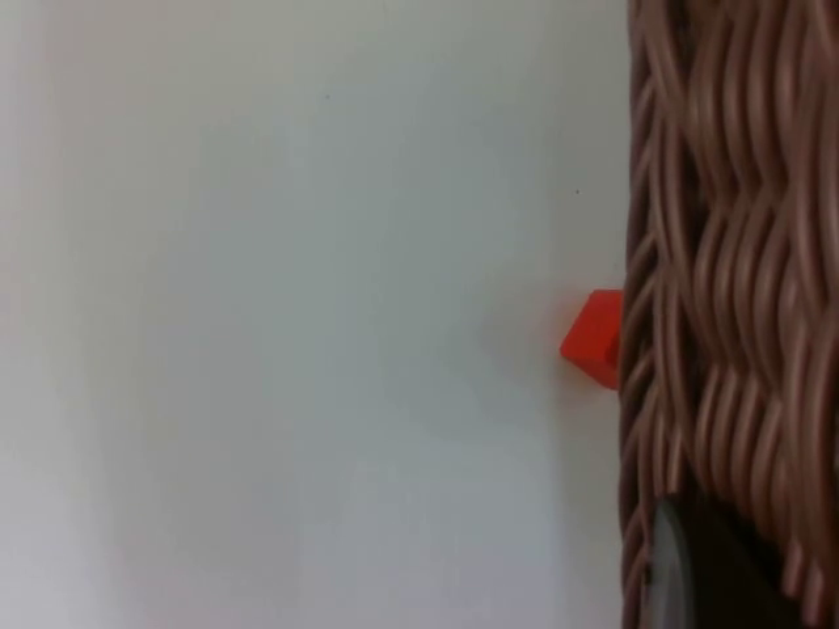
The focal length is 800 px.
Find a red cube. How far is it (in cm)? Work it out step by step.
Location: (595, 338)
Opposite edges: (589, 376), (593, 293)
Size in pixels = sqrt((593 - 589)^2 + (376 - 293)^2) = 83 px
Actual size: about 3.3 cm
Distance from the camera = focal length * actual size / size in pixels = 800 * 3.3 / 83 = 31.8 cm
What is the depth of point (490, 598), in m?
0.308
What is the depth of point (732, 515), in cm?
12.2
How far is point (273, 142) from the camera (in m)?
0.276
